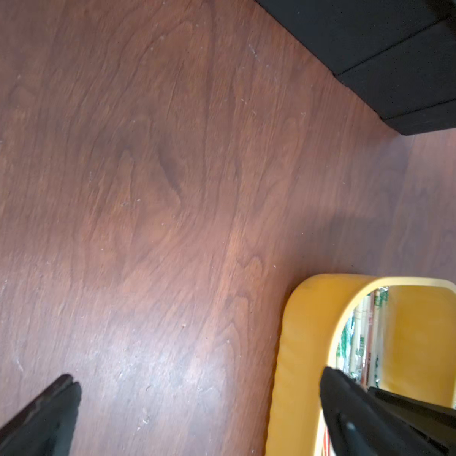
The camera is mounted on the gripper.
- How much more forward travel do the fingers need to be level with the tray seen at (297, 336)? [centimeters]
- 8cm in the pointing direction.
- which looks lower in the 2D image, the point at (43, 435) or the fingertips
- The point at (43, 435) is lower in the 2D image.
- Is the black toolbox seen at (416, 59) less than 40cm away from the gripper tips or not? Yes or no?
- yes
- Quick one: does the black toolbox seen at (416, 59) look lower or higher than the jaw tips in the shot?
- In the shot, the black toolbox seen at (416, 59) appears higher than the jaw tips.
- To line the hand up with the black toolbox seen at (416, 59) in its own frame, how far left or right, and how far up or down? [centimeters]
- Go 15cm right and 11cm up.
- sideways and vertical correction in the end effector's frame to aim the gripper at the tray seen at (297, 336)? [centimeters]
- You'd move 7cm right and 7cm down.
